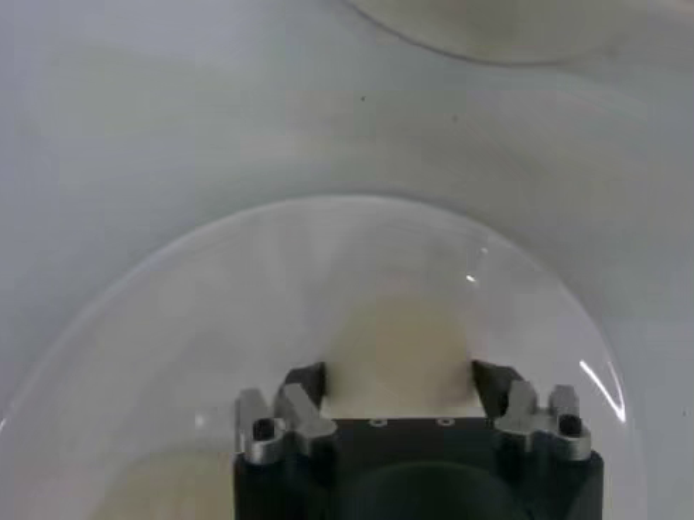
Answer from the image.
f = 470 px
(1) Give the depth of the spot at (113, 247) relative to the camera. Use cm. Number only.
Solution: 22.1
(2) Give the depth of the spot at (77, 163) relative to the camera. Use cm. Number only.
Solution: 22.0
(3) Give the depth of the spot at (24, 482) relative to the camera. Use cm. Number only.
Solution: 20.0
